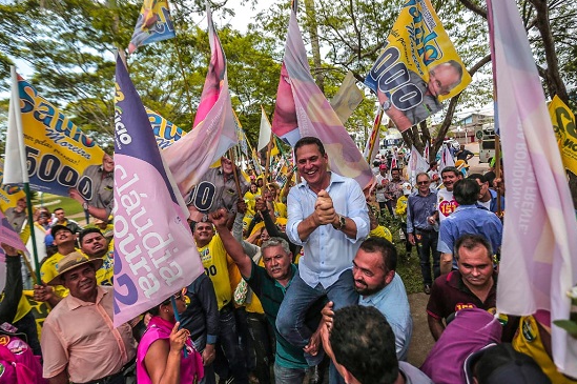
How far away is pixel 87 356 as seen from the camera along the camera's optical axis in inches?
96.3

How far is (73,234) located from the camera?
3976mm

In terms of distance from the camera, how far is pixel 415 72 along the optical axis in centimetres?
355

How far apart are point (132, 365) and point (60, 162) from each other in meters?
1.82

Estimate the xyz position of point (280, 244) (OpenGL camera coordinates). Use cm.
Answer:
(-7, -43, -284)

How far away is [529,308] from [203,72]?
1397cm

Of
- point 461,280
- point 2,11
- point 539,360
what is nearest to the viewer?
point 539,360

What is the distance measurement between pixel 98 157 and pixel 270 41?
45.0ft

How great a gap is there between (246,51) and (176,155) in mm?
15515

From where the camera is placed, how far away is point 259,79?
17471mm

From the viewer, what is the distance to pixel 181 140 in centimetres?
272

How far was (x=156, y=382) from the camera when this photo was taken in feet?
6.26

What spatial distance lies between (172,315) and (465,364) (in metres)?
1.72

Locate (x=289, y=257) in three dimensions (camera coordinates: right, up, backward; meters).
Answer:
(0.01, -0.55, -2.89)

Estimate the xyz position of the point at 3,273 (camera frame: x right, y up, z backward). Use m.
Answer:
(-2.15, -0.61, -2.63)

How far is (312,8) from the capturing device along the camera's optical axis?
36.2 feet

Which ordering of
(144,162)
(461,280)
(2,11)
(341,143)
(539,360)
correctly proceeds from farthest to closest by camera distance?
(2,11)
(341,143)
(461,280)
(144,162)
(539,360)

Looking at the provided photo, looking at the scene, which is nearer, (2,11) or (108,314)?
(108,314)

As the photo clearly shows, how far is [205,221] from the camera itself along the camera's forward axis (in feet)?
12.4

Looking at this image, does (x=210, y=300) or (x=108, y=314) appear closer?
(x=108, y=314)

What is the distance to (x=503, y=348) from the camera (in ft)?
4.62

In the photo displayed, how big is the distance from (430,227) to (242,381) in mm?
3576

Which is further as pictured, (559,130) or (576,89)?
(576,89)
